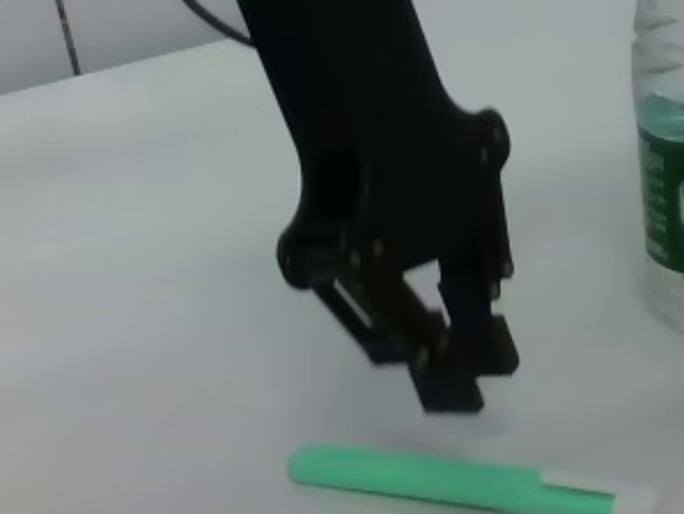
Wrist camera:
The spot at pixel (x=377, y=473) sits 46.0 centimetres from the camera.
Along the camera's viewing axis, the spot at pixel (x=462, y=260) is 41.2 centimetres out.
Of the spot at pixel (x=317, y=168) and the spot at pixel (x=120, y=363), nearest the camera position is the spot at pixel (x=317, y=168).
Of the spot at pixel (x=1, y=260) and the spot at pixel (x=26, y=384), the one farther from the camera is the spot at pixel (x=1, y=260).
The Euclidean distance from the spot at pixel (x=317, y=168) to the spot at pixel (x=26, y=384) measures 22.8 centimetres.
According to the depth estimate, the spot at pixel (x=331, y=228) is 38.0 centimetres from the camera.
